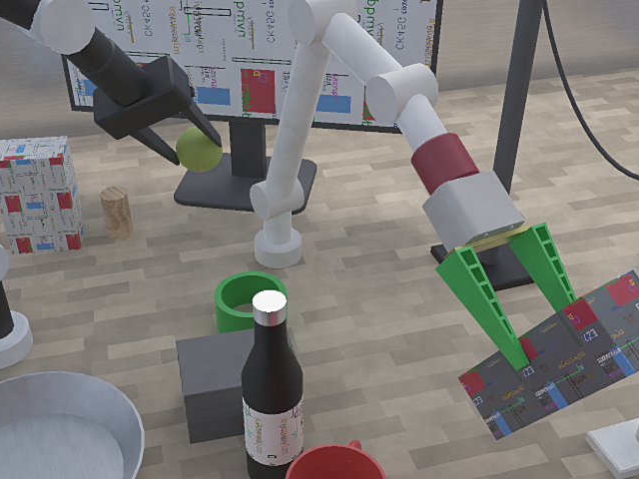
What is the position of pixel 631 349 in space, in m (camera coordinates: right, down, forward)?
(0.248, 0.088, 0.628)

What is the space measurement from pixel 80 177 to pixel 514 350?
34.53 inches

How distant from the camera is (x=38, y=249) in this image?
1137mm

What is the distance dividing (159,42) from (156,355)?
498mm

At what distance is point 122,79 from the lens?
871 mm

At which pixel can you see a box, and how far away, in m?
(37, 194), 1.083 m

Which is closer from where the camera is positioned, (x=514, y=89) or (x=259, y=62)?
(x=514, y=89)

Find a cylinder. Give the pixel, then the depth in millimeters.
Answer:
[117,213], 1140 millimeters

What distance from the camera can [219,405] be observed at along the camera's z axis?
0.827 meters

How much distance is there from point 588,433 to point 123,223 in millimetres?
700

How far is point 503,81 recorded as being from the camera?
1641mm

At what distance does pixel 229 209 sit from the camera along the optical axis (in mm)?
1237

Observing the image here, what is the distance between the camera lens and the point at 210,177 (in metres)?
1.305

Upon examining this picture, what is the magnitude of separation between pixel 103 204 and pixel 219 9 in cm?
33.5

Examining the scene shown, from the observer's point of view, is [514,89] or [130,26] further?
[130,26]

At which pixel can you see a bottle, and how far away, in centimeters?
(272,393), 72.3 centimeters

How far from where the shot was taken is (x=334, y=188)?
1.298 m

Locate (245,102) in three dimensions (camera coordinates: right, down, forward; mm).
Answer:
(-117, -216, 1214)

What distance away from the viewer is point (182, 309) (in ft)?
3.403
